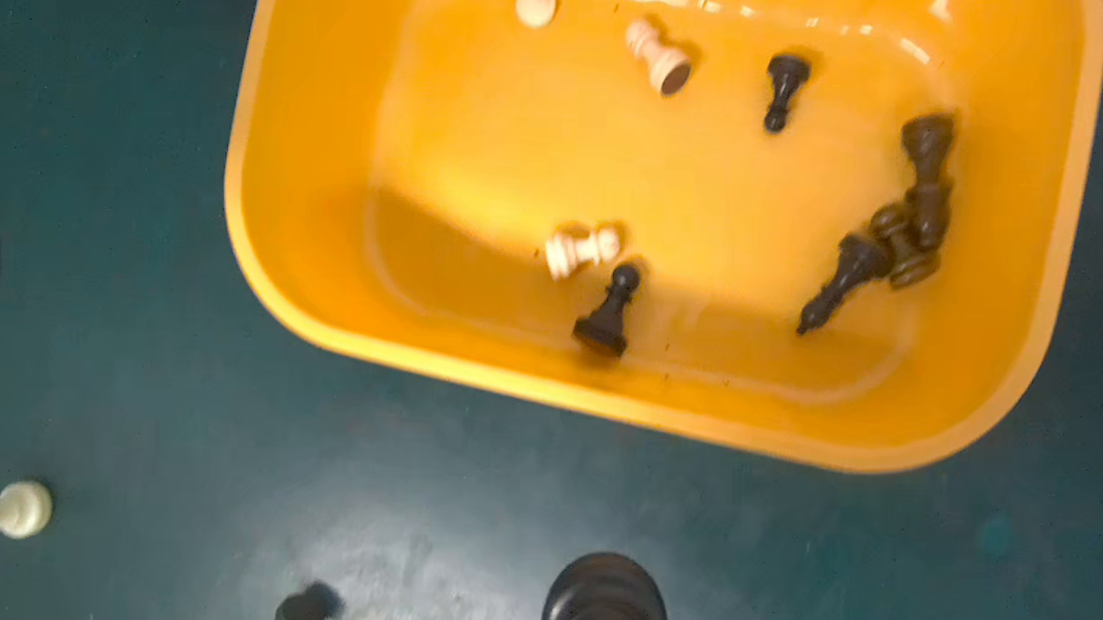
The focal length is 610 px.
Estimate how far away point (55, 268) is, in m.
0.276
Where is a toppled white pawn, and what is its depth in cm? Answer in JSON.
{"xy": [19, 511], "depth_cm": 26.3}
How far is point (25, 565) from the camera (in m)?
0.272
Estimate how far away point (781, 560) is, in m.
0.235
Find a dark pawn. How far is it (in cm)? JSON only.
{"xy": [599, 330], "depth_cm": 22.9}
